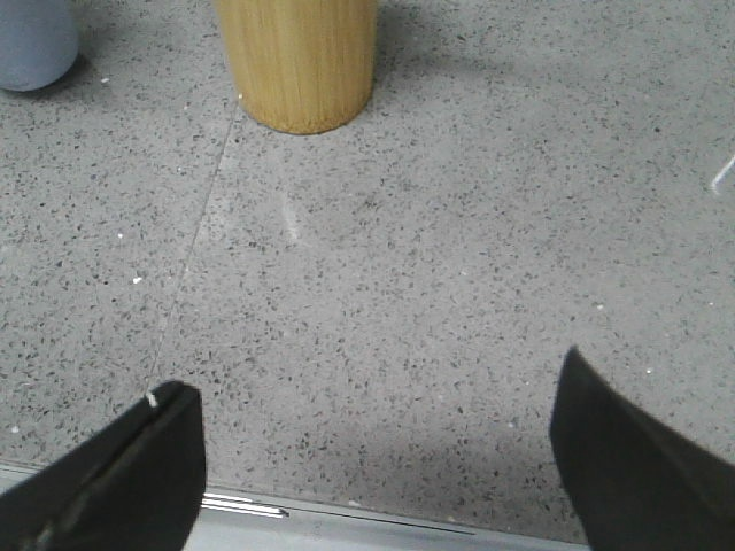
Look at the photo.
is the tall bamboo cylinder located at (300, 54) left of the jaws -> yes
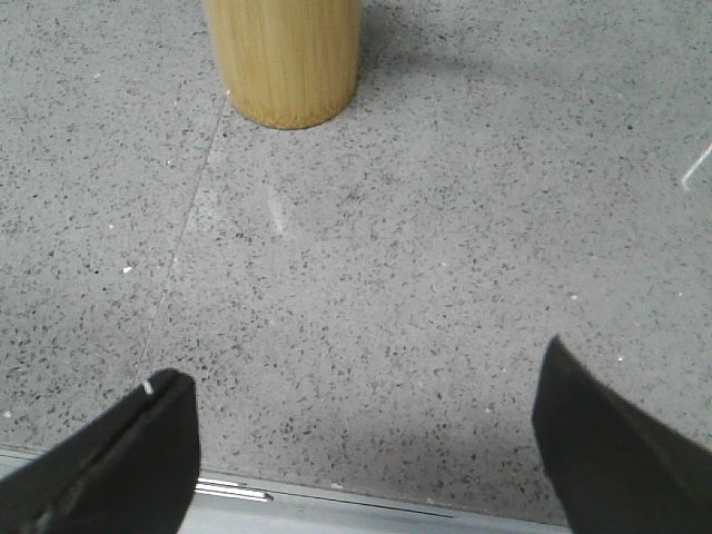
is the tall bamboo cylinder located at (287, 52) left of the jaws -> yes
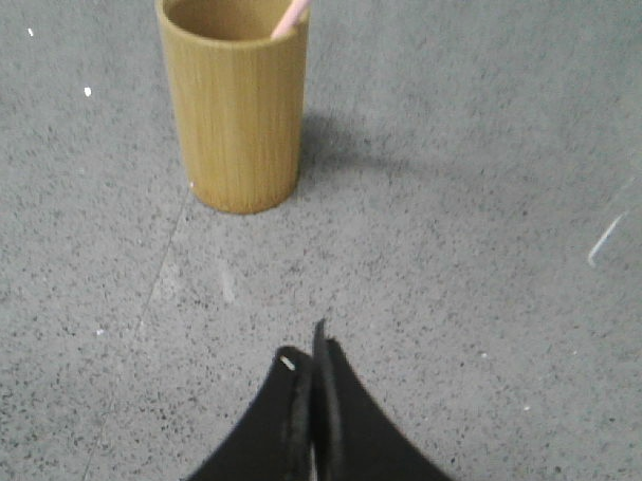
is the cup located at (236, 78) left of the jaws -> yes
